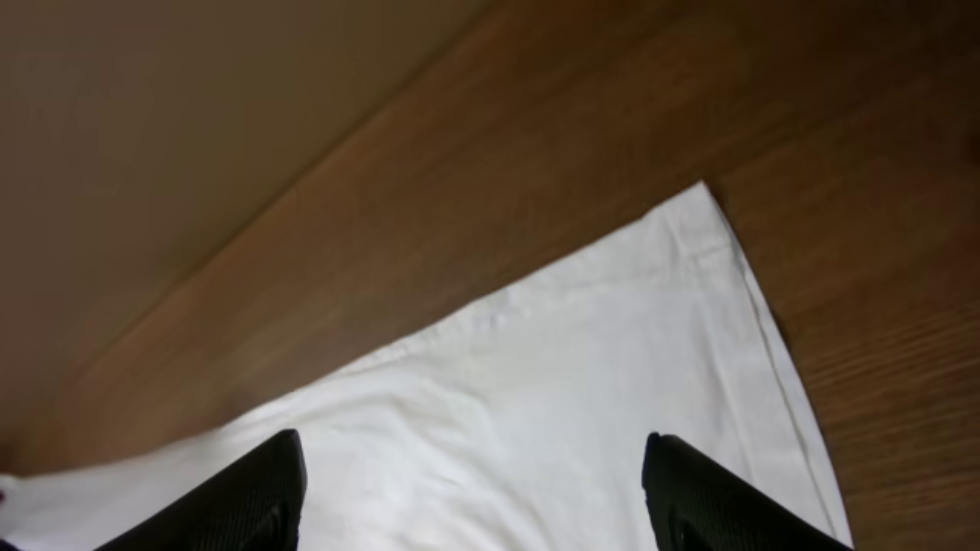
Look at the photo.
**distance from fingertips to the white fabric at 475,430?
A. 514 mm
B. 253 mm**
B

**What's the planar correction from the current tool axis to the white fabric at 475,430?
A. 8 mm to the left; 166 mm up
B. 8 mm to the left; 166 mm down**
B

